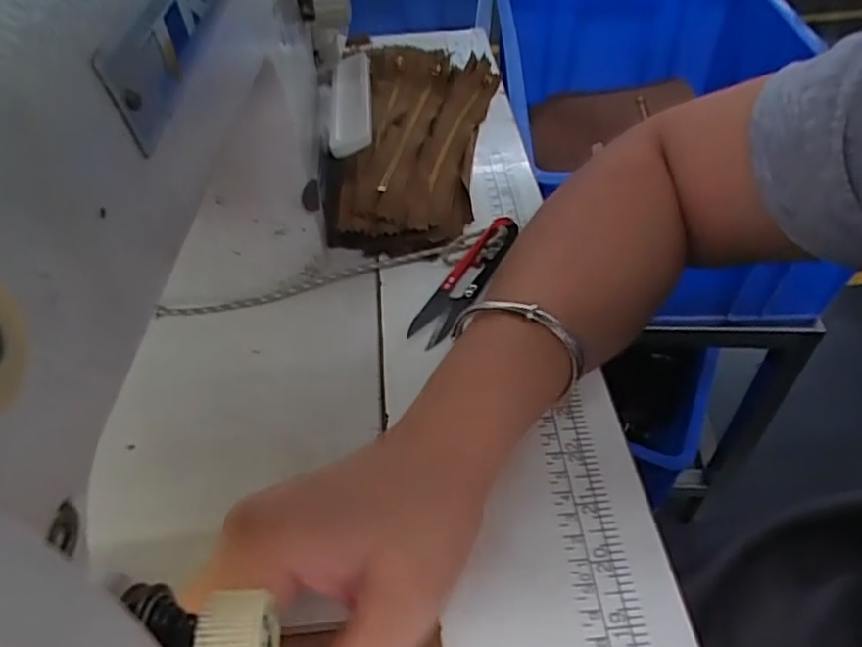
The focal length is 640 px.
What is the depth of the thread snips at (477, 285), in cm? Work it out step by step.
Opposite edges: (505, 216), (408, 339)
True span ≈ 8.9 cm
Apparent span = √((505 - 408)² + (339 - 216)²) = 157 px
Distance = focal length · true span / apparent span = 640 · 8.9 / 157 = 36.3 cm
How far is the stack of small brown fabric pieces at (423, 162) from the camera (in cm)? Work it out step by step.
Opposite edges: (410, 46), (410, 251)
True span ≈ 14.9 cm
Apparent span = 251 - 46 = 205 px
Distance = focal length · true span / apparent span = 640 · 14.9 / 205 = 46.5 cm
